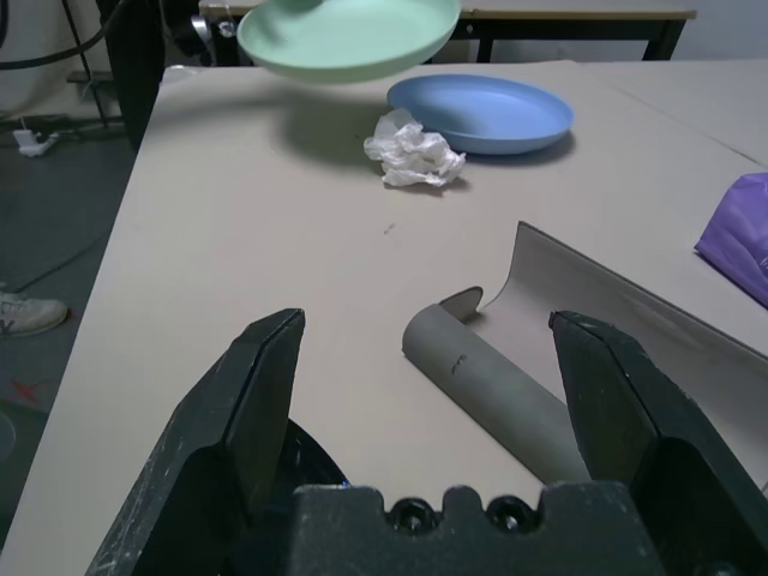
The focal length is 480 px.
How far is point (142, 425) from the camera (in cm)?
20.2
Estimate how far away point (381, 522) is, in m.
0.06
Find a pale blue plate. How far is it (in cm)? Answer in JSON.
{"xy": [486, 114], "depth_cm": 51.4}
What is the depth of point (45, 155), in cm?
224.4
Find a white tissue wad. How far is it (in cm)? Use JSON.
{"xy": [414, 156], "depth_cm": 37.4}
